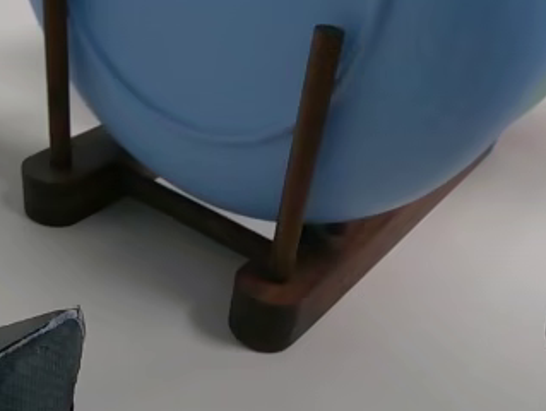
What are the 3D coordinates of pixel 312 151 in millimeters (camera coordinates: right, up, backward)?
(10, 14, -184)

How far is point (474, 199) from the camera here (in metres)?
0.305

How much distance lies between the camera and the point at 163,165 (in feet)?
0.753

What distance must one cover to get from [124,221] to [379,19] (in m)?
0.127

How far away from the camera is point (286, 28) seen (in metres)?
0.179

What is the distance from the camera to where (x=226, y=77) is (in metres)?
0.196

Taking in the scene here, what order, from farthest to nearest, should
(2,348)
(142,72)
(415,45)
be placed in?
(142,72) → (415,45) → (2,348)

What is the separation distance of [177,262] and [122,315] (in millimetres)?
35

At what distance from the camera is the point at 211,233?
242 mm

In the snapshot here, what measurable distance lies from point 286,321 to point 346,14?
0.086 meters

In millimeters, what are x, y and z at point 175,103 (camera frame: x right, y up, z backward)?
(-30, 31, -211)

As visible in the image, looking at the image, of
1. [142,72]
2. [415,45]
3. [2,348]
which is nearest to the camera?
[2,348]

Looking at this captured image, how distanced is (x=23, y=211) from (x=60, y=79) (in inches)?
2.05

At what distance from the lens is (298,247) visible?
21.9 cm

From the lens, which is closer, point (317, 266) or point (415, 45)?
point (415, 45)

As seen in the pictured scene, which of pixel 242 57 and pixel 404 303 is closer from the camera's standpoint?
pixel 242 57

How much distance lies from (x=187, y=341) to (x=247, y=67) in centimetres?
8.1

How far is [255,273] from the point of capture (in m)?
0.207

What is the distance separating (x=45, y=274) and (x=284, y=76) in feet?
0.331

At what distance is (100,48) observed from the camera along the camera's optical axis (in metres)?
0.221

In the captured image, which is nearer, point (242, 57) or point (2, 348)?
point (2, 348)

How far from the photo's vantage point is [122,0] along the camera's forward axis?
207 mm

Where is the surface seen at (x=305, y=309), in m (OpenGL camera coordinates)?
(0.010, -0.032, -0.206)
